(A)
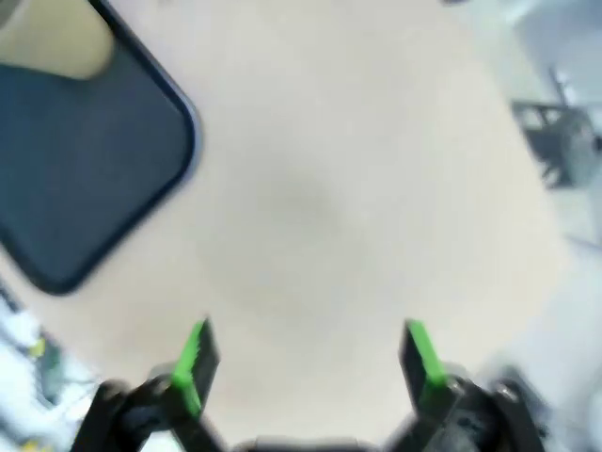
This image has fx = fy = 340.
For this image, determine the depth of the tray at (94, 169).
about 11 inches
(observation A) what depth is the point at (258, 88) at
about 11 inches
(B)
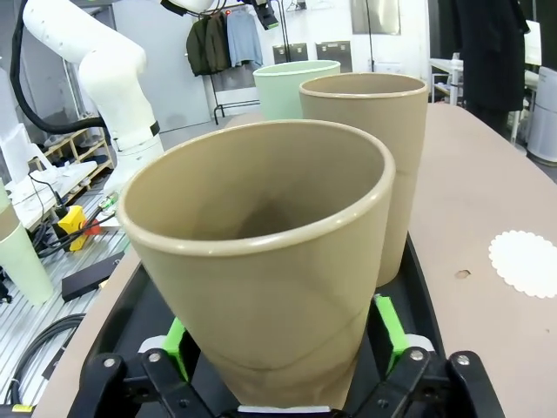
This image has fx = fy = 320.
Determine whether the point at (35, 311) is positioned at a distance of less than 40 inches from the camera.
yes
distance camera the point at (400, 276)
about 10 inches
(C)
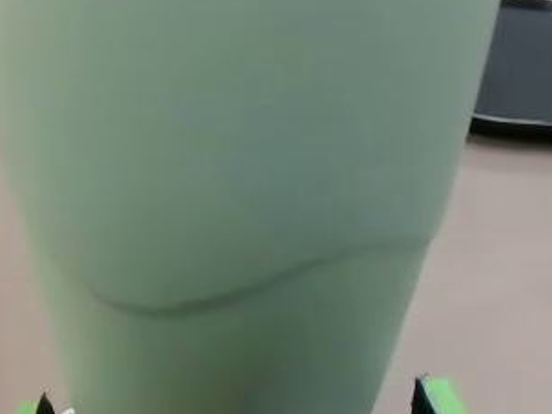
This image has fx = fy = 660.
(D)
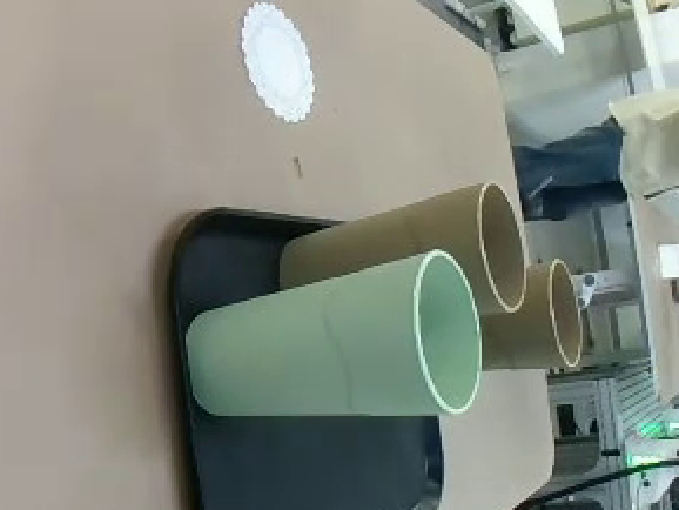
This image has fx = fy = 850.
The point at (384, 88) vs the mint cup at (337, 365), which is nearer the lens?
the mint cup at (337, 365)
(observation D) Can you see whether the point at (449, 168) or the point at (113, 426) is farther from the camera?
the point at (449, 168)
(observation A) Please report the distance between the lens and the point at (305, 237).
about 13 inches
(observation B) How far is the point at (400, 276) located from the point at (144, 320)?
about 9 inches
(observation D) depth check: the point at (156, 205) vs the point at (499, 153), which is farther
the point at (499, 153)
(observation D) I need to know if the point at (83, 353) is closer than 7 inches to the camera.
no
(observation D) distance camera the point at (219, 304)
about 21 inches
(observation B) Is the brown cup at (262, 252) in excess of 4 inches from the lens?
no
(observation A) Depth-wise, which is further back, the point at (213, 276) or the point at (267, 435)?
the point at (267, 435)
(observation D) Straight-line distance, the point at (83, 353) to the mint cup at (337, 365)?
about 5 inches
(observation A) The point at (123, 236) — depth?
about 12 inches
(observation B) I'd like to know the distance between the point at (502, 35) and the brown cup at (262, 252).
about 82 inches
